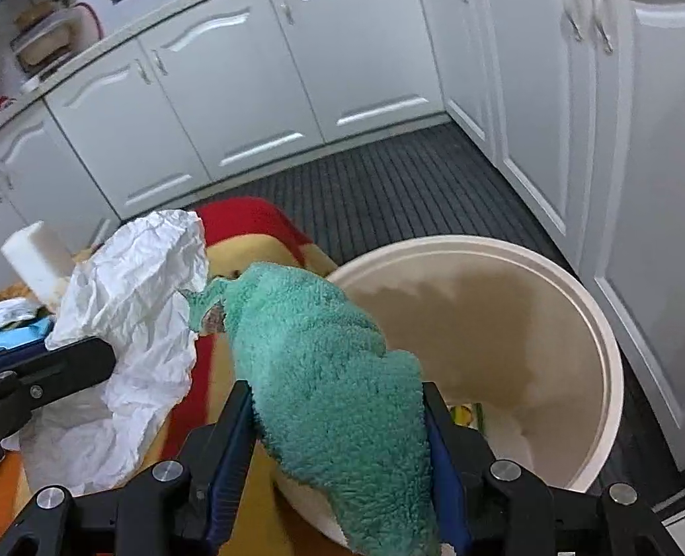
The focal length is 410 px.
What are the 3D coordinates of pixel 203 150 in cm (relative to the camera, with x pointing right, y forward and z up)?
(-51.4, 140.7, 47.7)

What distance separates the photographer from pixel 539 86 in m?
0.645

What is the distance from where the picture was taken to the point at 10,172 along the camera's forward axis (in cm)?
93.4

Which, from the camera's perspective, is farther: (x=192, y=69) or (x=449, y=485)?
(x=192, y=69)

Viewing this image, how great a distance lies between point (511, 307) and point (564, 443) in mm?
139

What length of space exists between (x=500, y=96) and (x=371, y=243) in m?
0.508

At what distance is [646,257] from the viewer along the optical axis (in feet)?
1.565

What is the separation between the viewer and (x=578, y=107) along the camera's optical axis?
53.9 centimetres

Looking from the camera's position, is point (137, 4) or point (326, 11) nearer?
point (326, 11)

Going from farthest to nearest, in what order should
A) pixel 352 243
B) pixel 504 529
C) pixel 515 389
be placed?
pixel 352 243
pixel 515 389
pixel 504 529

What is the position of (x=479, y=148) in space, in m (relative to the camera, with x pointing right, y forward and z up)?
(0.455, 1.250, 0.430)

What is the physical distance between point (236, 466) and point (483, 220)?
1.019 metres

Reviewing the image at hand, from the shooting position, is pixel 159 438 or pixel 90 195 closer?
pixel 159 438

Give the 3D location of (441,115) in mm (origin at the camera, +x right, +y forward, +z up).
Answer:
(370, 1405, 604)

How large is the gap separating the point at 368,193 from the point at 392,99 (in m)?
0.405

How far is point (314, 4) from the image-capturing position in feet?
3.573

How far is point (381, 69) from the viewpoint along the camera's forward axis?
1.268 m

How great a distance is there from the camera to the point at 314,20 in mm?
1126

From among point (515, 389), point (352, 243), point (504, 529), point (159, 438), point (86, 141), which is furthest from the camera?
point (86, 141)

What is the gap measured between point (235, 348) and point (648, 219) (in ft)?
1.891

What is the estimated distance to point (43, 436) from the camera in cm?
11.8

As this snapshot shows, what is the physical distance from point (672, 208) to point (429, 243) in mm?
349

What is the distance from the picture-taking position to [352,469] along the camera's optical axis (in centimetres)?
8.8
